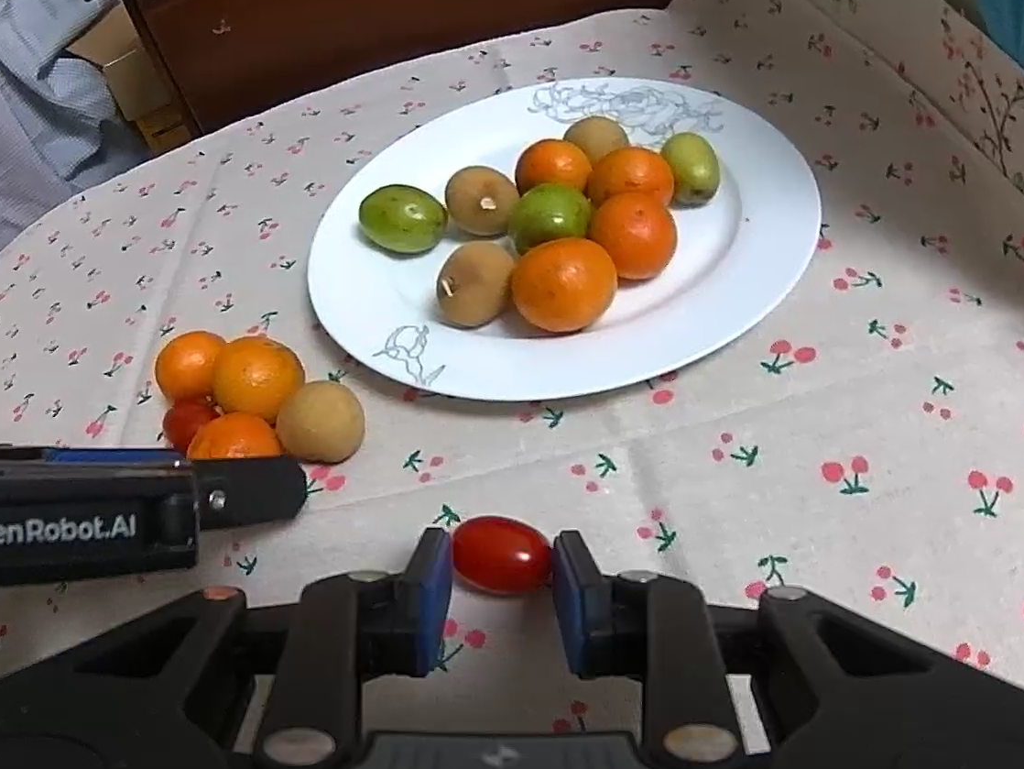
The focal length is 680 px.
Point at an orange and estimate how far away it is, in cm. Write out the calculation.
Position in the image: (565, 283)
Endpoints: (513, 298), (615, 273)
Apparent span = √((615 - 513)² + (298 - 273)²) = 105 px
Physical span ≈ 3.3 cm
Depth = focal length · physical span / apparent span = 680 · 3.3 / 105 = 21.4 cm
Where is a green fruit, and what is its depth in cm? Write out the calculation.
Position in the image: (403, 217)
Endpoints: (394, 252), (410, 186)
Apparent span = √((410 - 394)² + (252 - 186)²) = 68 px
Physical span ≈ 2.7 cm
Depth = focal length · physical span / apparent span = 680 · 2.7 / 68 = 27.0 cm
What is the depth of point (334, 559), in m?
0.19
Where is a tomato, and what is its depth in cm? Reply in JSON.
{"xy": [505, 556], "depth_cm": 14.8}
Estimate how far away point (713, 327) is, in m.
0.20
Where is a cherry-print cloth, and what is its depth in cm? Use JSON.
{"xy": [977, 433], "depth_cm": 16.2}
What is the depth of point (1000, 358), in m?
0.17
